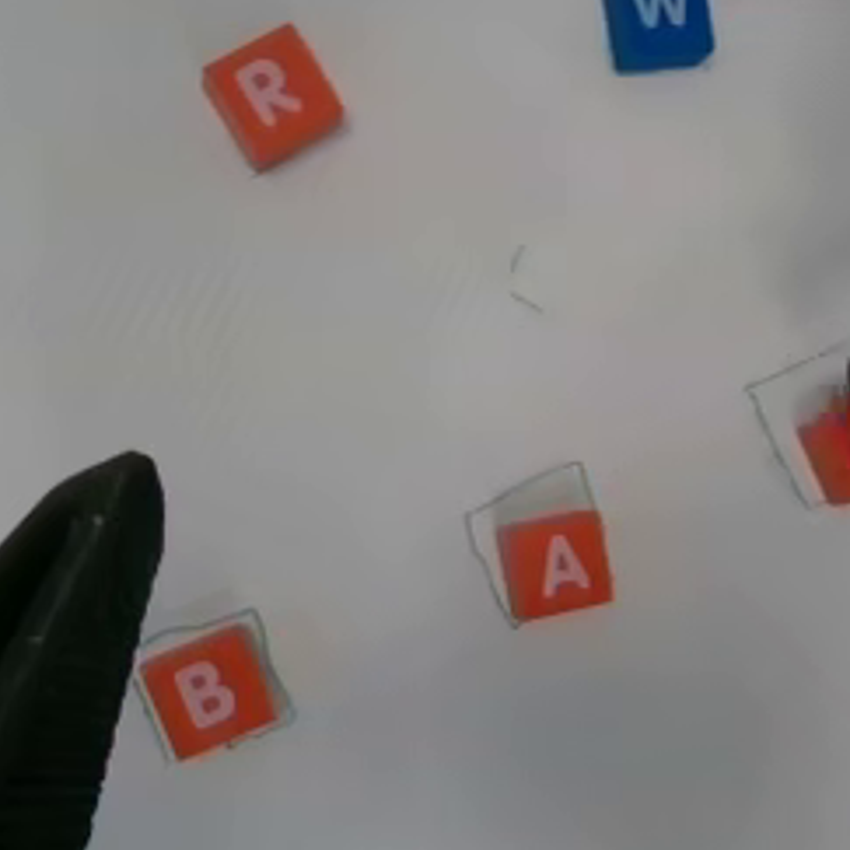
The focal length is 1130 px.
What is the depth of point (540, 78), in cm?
36.0
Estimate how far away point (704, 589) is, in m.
0.38
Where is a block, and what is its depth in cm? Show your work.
Pixel: (267, 82)
Opposite edges: (243, 47), (304, 145)
Apparent size = √((304 − 243)² + (145 − 47)²) = 115 px
Actual size ≈ 3.1 cm
Depth = focal length × actual size / apparent size = 1130 × 3.1 / 115 = 30.5 cm
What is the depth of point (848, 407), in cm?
37.6
